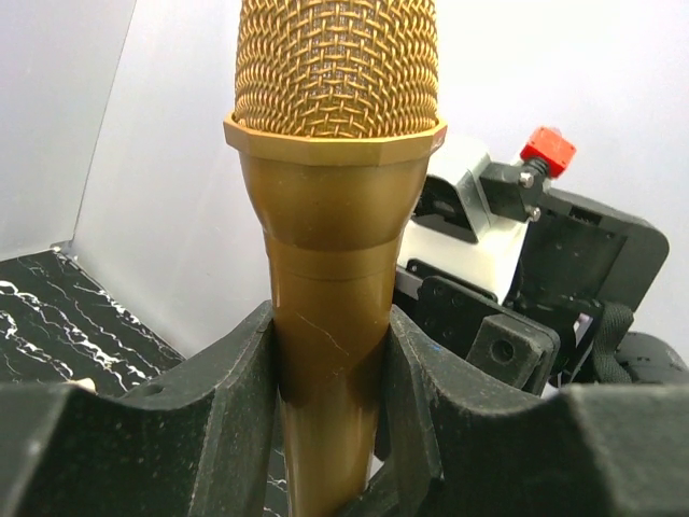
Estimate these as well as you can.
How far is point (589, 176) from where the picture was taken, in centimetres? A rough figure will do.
Roughly 44 cm from the viewpoint.

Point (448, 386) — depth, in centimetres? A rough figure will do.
The depth is 8 cm.

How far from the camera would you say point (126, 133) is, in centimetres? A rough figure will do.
Looks like 69 cm.

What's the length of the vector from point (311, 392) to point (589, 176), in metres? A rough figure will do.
About 0.45 m.

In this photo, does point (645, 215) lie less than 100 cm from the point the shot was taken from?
yes

